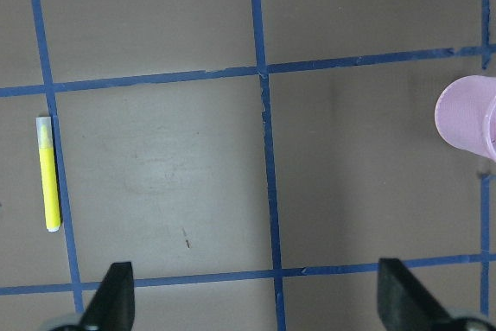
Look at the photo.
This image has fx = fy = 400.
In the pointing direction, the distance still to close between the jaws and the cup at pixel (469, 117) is 224 millimeters.
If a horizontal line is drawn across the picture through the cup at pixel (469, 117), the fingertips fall below it.
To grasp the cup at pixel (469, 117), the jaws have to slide right.
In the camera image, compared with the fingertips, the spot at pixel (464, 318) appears lower.
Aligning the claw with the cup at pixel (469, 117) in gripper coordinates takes 219 millimeters to the right and 39 millimeters up.
